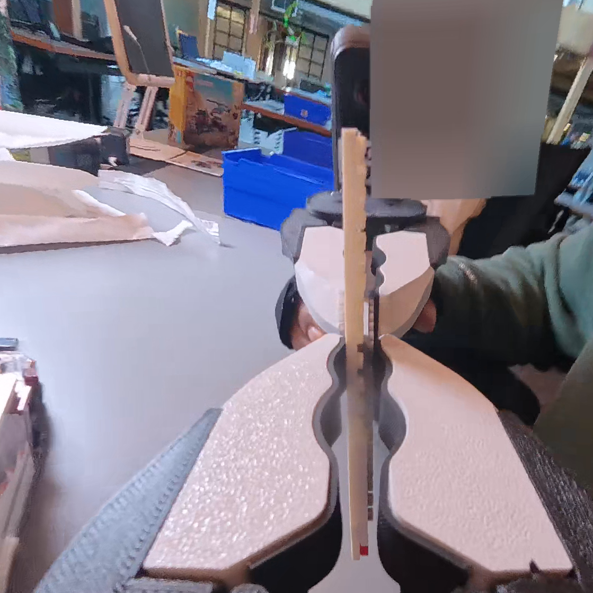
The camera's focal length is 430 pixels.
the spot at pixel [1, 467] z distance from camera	174mm
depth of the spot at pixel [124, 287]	440mm
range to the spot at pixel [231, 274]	522mm
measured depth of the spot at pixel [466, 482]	69mm
